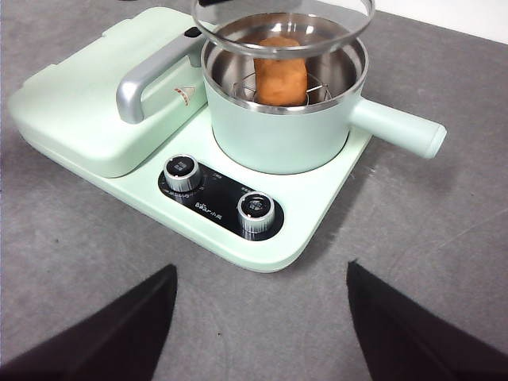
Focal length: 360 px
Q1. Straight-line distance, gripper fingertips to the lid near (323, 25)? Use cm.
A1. roughly 32.5 cm

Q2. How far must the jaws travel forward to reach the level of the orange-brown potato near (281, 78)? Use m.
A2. Around 0.242 m to go.

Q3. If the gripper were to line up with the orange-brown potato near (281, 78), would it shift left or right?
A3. I'd say right.

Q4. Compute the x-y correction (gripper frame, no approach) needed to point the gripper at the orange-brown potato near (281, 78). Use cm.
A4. Move 1.9 cm right and 4.8 cm up.

